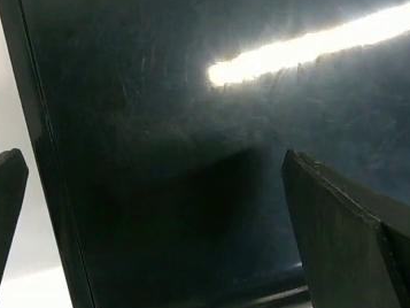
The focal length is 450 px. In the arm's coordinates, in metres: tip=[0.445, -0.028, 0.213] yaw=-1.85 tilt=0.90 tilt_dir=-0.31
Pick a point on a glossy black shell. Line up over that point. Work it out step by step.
Glossy black shell: pixel (261, 82)
Where the gripper would land: (152, 156)
Gap right in the picture ≈ 0.040 m
Gap up in the picture ≈ 0.027 m
Picture right, in the arm's axes = (cos(yaw), sin(yaw)) = (cos(-1.85), sin(-1.85)) = (-0.276, -0.961)
Picture up, in the arm's axes = (-sin(yaw), cos(yaw)) = (0.961, -0.276)
Move = gap right × picture right + gap up × picture up = 0.040 × (-0.276, -0.961) + 0.027 × (0.961, -0.276) = (0.015, -0.046) m
New position = tip + move = (0.445, -0.028) + (0.015, -0.046) = (0.460, -0.074) m
Length of the move = √(0.015² + (-0.046)²) = 0.048 m
Already lined up (within 0.02 m)? 0.048 ≥ 0.02, so no
